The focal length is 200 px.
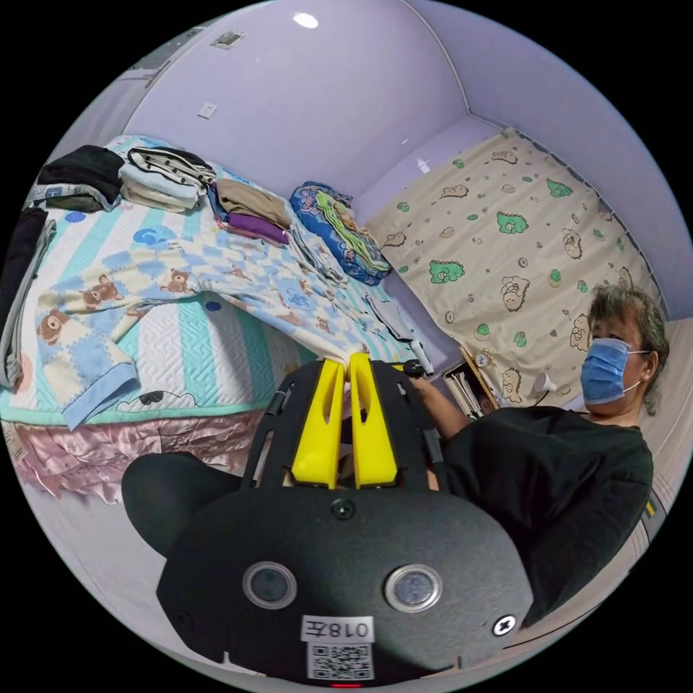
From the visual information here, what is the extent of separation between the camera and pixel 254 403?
0.44 m

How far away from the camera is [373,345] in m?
1.06

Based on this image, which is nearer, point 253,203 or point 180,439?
point 180,439

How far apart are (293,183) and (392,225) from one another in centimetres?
106.9

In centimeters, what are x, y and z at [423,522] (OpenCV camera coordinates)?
(2.0, 4.7, 4.2)

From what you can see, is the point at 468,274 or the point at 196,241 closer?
the point at 196,241

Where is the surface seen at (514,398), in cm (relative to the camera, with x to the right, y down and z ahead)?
(122.7, 33.8, 118.3)

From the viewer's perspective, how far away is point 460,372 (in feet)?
3.96

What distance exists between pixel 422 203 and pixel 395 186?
18.70 inches

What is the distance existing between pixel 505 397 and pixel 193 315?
68.61 inches

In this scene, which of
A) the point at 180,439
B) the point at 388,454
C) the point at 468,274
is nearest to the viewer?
the point at 388,454

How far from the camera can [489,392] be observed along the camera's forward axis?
3.459ft

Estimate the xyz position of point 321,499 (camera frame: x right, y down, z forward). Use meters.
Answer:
(-0.008, 0.042, 0.049)

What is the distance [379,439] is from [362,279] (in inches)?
67.21

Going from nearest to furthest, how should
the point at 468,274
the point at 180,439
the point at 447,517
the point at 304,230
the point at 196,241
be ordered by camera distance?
1. the point at 447,517
2. the point at 180,439
3. the point at 196,241
4. the point at 304,230
5. the point at 468,274

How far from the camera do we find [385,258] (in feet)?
5.80

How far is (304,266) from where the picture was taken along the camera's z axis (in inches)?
39.56

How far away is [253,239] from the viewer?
0.79m

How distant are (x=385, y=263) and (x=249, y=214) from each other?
1.31 metres

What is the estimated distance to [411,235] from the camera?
159.9 cm

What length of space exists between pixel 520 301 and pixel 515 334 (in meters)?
0.26

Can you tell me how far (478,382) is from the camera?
3.710ft

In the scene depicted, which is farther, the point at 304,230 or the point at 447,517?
the point at 304,230
